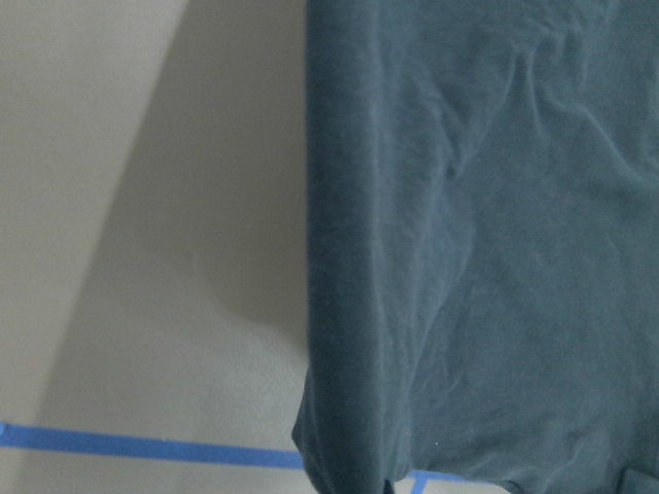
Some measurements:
1. Say how much deeper the spot at pixel 584,98 sits than the spot at pixel 151,375. Answer in inches.
3.1 in farther.
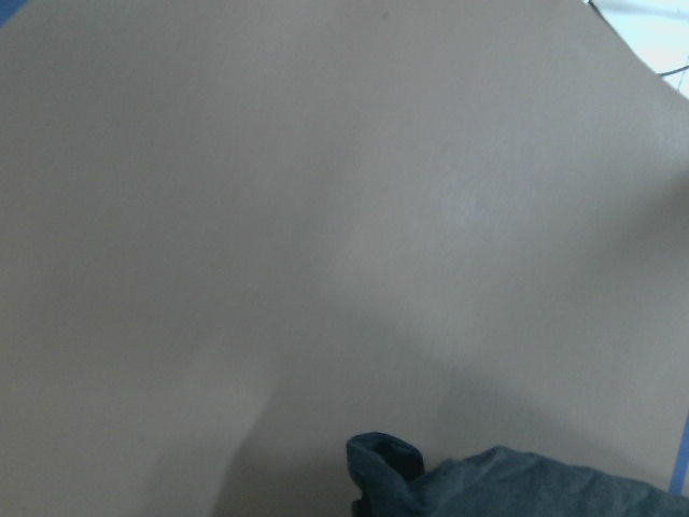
2. Say how much deeper the spot at pixel 587,401 sits than the spot at pixel 268,191. Answer in inches.
1.5 in farther.
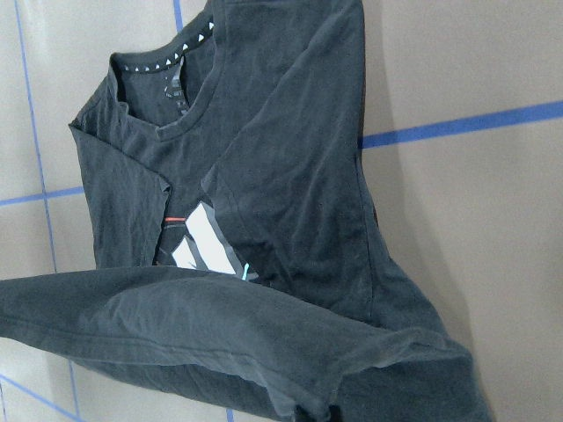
3. Say how much deeper the spot at pixel 287,288 sits than the spot at pixel 428,389. Answer in inches.
3.4 in farther.
